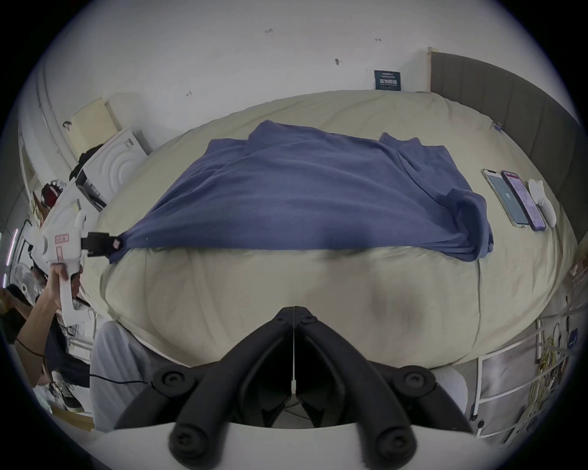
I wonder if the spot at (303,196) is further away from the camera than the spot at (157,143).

nope

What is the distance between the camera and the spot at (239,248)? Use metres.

0.221 metres

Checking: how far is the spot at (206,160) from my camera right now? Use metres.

0.389 metres

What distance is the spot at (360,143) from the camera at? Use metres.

0.265 metres

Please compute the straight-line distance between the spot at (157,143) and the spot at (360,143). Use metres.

1.698 metres

